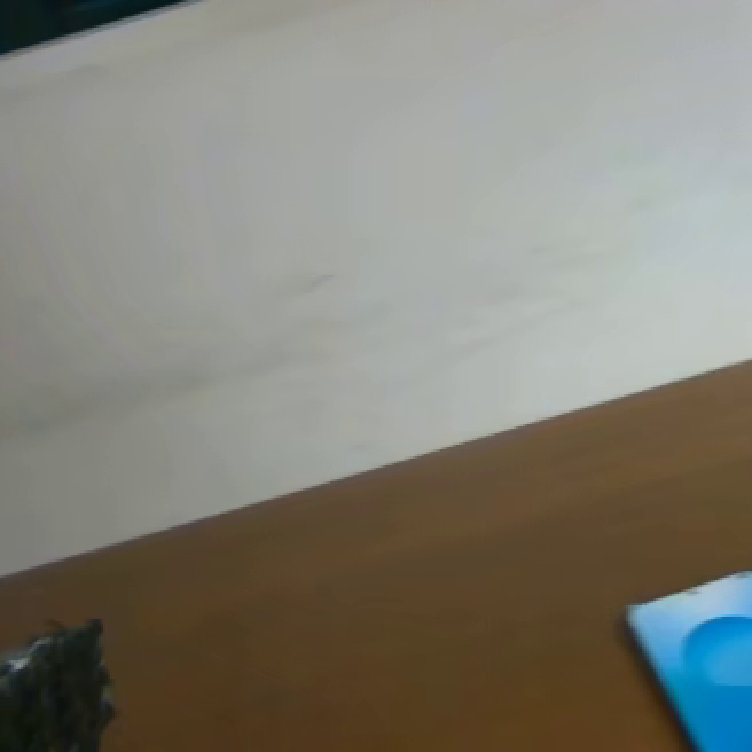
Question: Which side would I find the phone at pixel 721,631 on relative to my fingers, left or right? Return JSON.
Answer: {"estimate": "right"}

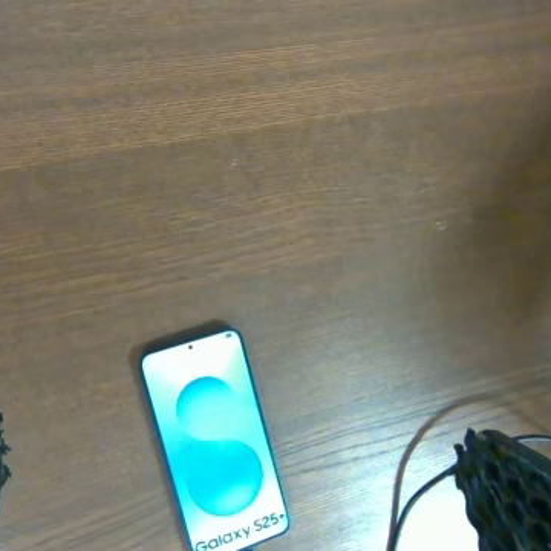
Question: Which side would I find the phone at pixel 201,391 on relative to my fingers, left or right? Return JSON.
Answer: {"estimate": "left"}

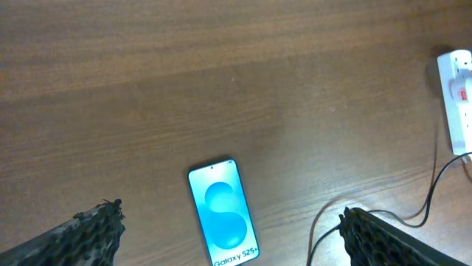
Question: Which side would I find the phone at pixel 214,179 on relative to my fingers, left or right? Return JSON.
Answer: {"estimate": "left"}

